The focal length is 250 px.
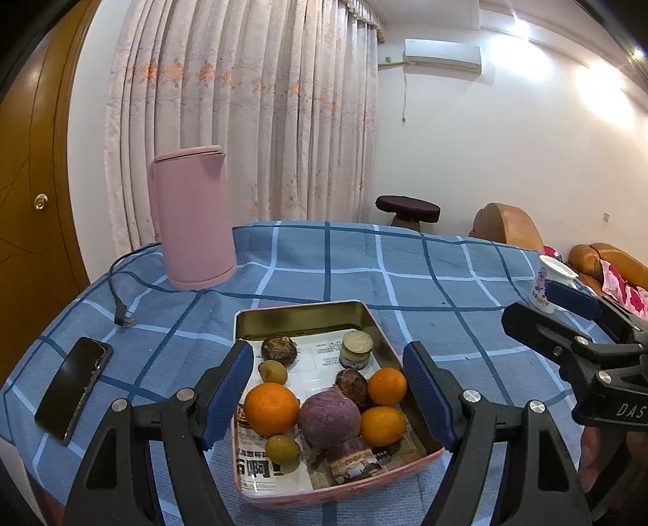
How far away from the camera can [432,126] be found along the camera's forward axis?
6.704ft

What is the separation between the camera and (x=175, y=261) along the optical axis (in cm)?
35.2

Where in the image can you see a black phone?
(75, 387)

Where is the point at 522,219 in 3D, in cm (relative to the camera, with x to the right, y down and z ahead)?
(125.1, -37.7, 119.0)

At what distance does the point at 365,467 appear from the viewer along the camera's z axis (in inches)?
5.26

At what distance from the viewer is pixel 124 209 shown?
63.5cm

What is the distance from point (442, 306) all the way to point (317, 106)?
1.64m

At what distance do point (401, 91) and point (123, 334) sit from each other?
9.542 feet

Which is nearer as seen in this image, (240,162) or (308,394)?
(308,394)

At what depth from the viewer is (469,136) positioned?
6.221 feet

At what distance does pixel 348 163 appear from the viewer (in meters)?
2.09

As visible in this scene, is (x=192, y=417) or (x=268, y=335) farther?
(x=268, y=335)

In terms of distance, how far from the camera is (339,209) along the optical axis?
2.18 metres

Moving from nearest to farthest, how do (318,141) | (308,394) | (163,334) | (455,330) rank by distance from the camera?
(308,394) → (163,334) → (455,330) → (318,141)

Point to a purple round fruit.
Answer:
[329,421]

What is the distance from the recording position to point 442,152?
6.989 feet

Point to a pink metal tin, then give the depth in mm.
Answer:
(300,320), 289 mm

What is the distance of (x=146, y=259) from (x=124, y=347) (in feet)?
0.78

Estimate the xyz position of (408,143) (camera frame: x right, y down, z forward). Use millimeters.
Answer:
(865, -1432, 2260)

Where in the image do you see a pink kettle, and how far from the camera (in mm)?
(190, 219), 329 mm

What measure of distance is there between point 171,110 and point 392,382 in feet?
3.60
